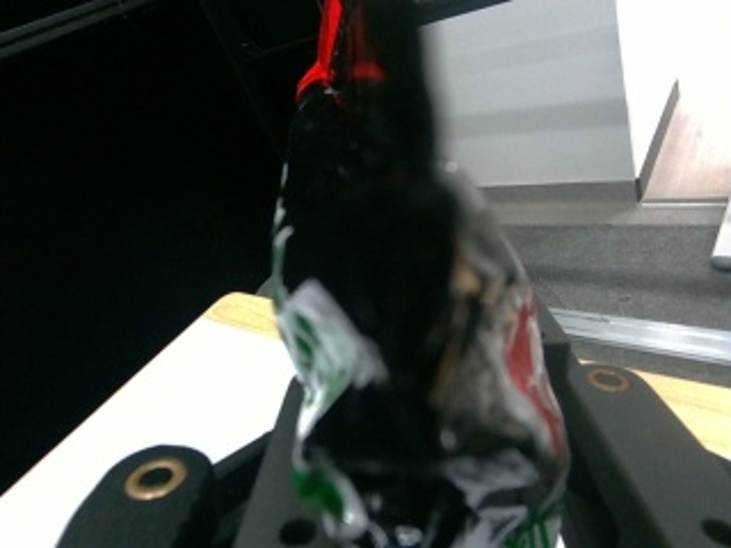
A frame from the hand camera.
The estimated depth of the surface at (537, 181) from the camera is 1.7 meters.
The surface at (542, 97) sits 1.5 meters from the camera.
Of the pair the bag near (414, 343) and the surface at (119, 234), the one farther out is the surface at (119, 234).
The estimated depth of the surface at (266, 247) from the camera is 1.5 meters.
